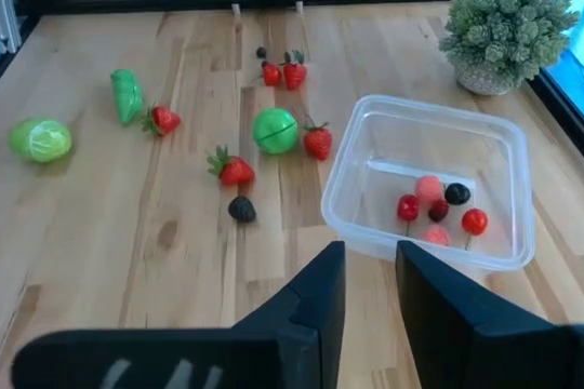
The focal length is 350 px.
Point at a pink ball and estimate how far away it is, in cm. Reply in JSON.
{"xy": [427, 187], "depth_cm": 35.9}
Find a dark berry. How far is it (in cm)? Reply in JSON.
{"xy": [240, 209], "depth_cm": 33.8}
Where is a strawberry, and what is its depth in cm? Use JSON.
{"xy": [230, 169], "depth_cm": 35.6}
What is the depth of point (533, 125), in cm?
44.6
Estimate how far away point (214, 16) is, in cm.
57.1
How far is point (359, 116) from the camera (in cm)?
35.1
